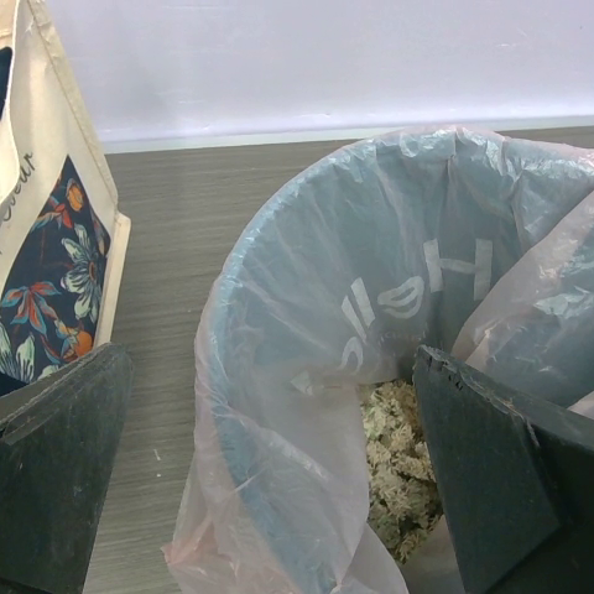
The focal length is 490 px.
Tell me the along-axis distance from the gripper's tips to the bag at (19, 254). In mm, please. Leave out the unit.
160

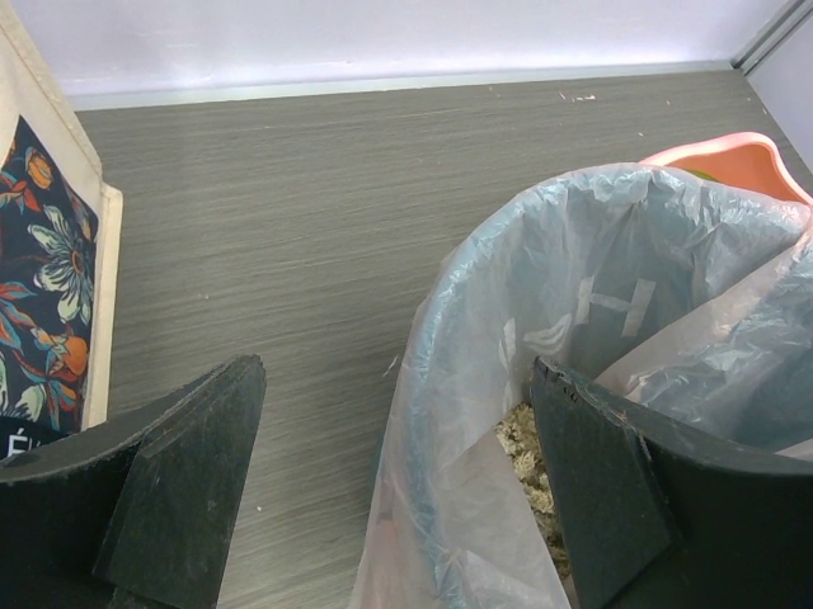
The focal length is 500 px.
Tell me the along-axis distance from the gripper's tips to the bag at (611, 265). In mm, please. Leave out the unit.
100

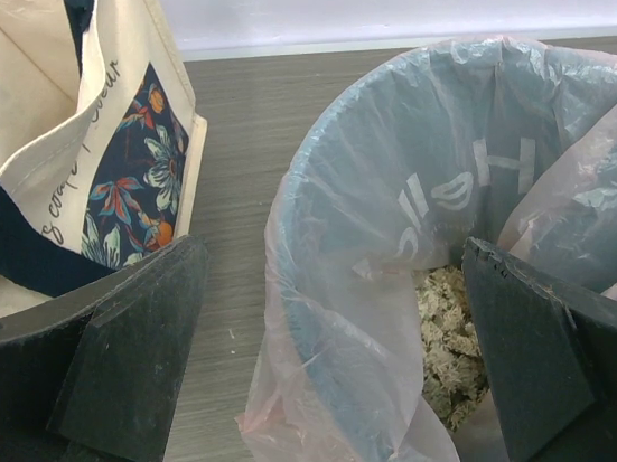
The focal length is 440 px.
Tell me the along-axis distance from the gripper's tips to the bag at (93, 159). In mm, please. Leave out the unit.
150

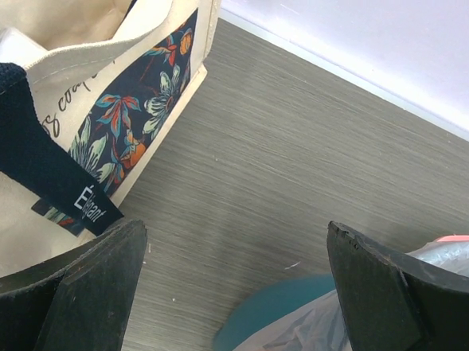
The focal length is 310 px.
Tell me the along-axis distance from the gripper's tips to the bag at (113, 71). In mm, please. Leave out the unit.
151

